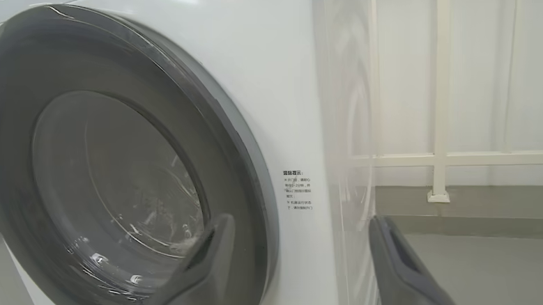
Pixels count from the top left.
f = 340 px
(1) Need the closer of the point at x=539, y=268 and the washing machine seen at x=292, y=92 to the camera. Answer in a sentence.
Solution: Between the point at x=539, y=268 and the washing machine seen at x=292, y=92, the lens is nearest to the washing machine seen at x=292, y=92.
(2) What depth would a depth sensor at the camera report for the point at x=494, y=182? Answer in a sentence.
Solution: The camera is separated from the point at x=494, y=182 by 120.3 cm.
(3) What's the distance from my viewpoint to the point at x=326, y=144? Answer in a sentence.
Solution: In this image, the depth of the point at x=326, y=144 is roughly 35.3 cm.
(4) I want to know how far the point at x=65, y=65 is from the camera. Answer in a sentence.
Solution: The distance from the camera to the point at x=65, y=65 is 40.4 cm.
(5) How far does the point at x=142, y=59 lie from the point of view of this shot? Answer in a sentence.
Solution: Relative to the camera, the point at x=142, y=59 sits at a depth of 34.3 cm.
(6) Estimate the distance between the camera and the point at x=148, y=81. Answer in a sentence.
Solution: The distance between the lens and the point at x=148, y=81 is 35.9 cm.
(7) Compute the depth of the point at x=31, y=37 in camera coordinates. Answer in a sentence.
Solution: From the look of it, the point at x=31, y=37 is 38.8 cm from the camera.
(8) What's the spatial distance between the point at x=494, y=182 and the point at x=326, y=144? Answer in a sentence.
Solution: The straight-line distance between the point at x=494, y=182 and the point at x=326, y=144 is 115.2 cm.
